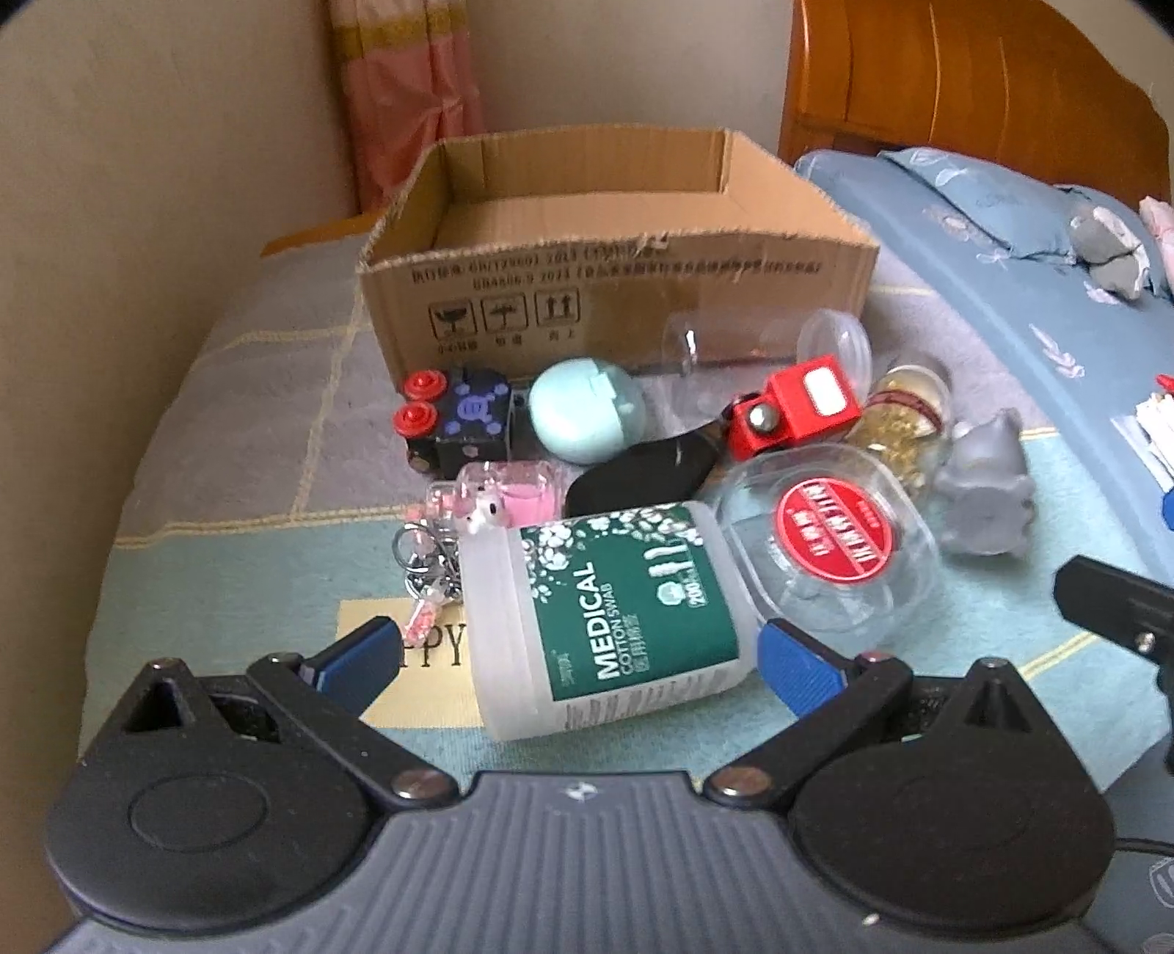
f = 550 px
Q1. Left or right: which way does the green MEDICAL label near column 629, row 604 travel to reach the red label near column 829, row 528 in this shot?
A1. Right

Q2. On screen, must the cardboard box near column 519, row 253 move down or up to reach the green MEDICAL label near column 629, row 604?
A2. Down

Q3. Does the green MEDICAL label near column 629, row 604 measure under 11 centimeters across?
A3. Yep

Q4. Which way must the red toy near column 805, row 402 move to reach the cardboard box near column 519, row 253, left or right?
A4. Left

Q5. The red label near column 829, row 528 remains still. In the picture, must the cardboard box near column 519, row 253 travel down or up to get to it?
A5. Down

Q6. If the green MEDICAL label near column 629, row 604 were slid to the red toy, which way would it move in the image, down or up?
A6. Up

